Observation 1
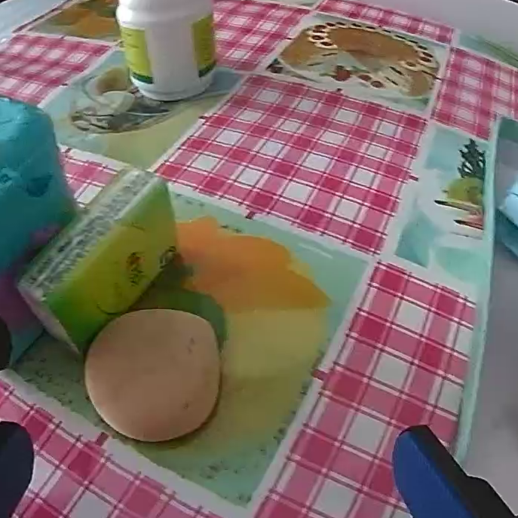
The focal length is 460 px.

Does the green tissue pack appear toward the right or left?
left
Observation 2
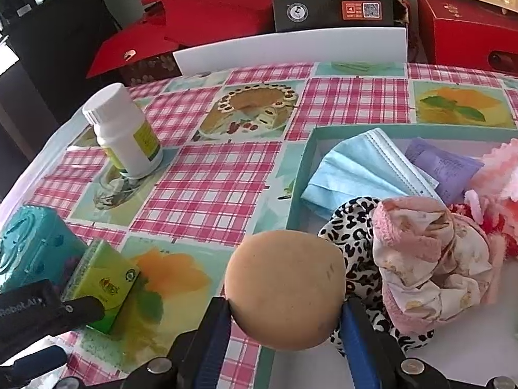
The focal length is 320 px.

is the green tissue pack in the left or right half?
left
